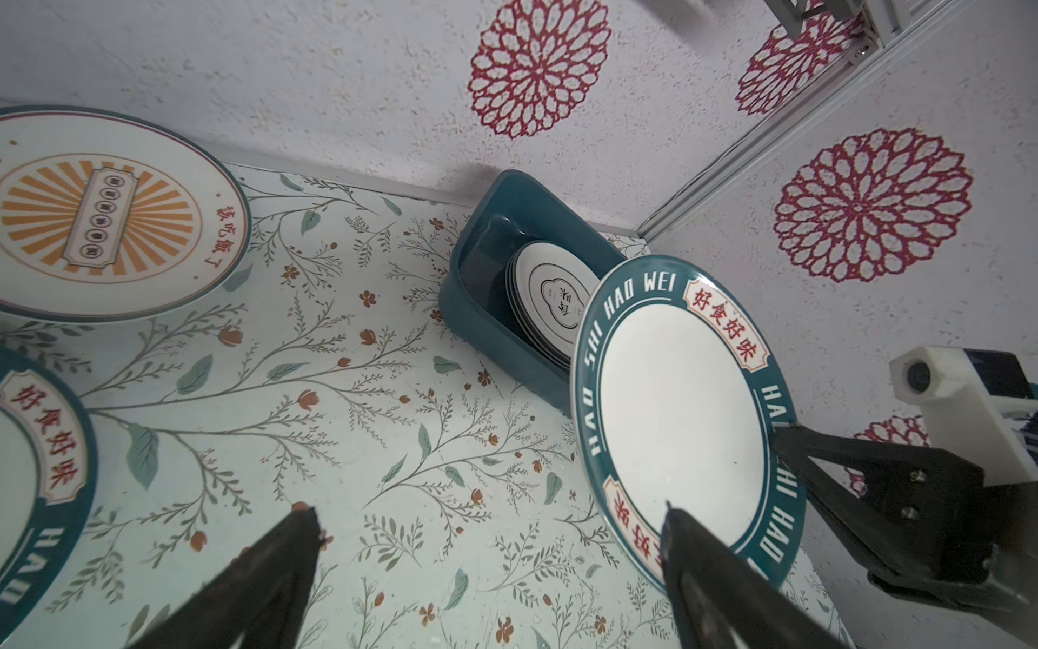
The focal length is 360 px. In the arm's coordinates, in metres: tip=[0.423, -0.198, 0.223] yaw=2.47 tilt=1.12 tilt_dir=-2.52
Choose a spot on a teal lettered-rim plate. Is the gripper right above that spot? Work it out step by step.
Teal lettered-rim plate: at (650, 280)
Going straight down, the gripper lands at: (329, 562)
Gap right in the image: about 0.121 m
Gap up in the image: about 0.133 m
Image right, in the arm's axes = (cos(yaw), sin(yaw)) = (cos(2.47), sin(2.47)) = (-0.783, 0.622)
Image up, in the arm's axes = (-sin(yaw), cos(yaw)) = (-0.622, -0.783)
Move = gap right * image right + gap up * image up = 0.121 * (-0.783, 0.622) + 0.133 * (-0.622, -0.783) = (-0.177, -0.029) m
New position = tip + move = (0.423, -0.198) + (-0.177, -0.029) = (0.246, -0.227) m
Distance to move = sqrt((-0.177)^2 + (-0.029)^2) = 0.179 m
Lined up (within 0.02 m)? 0.179 >= 0.02, so no
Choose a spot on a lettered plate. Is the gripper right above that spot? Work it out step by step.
Lettered plate: at (679, 390)
Going straight down, the gripper lands at: (329, 562)
Gap right in the image: about 0.156 m
Gap up in the image: about 0.080 m
Image right, in the arm's axes = (cos(yaw), sin(yaw)) = (cos(2.47), sin(2.47)) = (-0.783, 0.622)
Image up, in the arm's axes = (-sin(yaw), cos(yaw)) = (-0.622, -0.783)
Move = gap right * image right + gap up * image up = 0.156 * (-0.783, 0.622) + 0.080 * (-0.622, -0.783) = (-0.172, 0.034) m
New position = tip + move = (0.423, -0.198) + (-0.172, 0.034) = (0.251, -0.164) m
Distance to move = sqrt((-0.172)^2 + 0.034^2) = 0.175 m
Lined up (within 0.02 m)? 0.175 >= 0.02, so no
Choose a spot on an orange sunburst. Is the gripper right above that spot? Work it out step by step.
Orange sunburst: at (59, 183)
Going straight down, the gripper lands at: (329, 562)
Gap right in the image: about -0.241 m
Gap up in the image: about 0.220 m
Image right, in the arm's axes = (cos(yaw), sin(yaw)) = (cos(2.47), sin(2.47)) = (-0.783, 0.622)
Image up, in the arm's axes = (-sin(yaw), cos(yaw)) = (-0.622, -0.783)
Move = gap right * image right + gap up * image up = -0.241 * (-0.783, 0.622) + 0.220 * (-0.622, -0.783) = (0.052, -0.322) m
New position = tip + move = (0.423, -0.198) + (0.052, -0.322) = (0.475, -0.520) m
Distance to move = sqrt(0.052^2 + (-0.322)^2) = 0.326 m
Lined up (within 0.02 m)? 0.326 >= 0.02, so no
